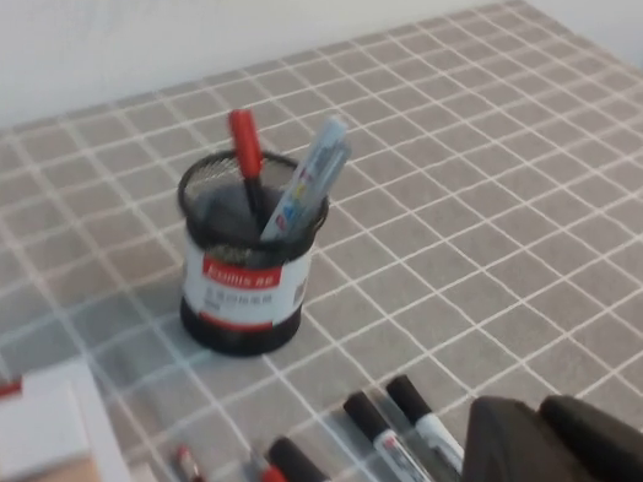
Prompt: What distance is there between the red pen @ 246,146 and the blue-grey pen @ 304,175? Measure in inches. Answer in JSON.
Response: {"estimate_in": 1.7}

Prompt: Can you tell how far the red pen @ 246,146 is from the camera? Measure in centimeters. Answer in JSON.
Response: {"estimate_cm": 45.0}

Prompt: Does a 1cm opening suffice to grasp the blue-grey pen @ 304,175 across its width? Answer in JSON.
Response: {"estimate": false}

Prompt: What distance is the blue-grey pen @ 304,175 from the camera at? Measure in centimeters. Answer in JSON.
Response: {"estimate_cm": 43.5}

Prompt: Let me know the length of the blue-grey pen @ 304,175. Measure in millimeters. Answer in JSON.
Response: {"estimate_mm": 76}

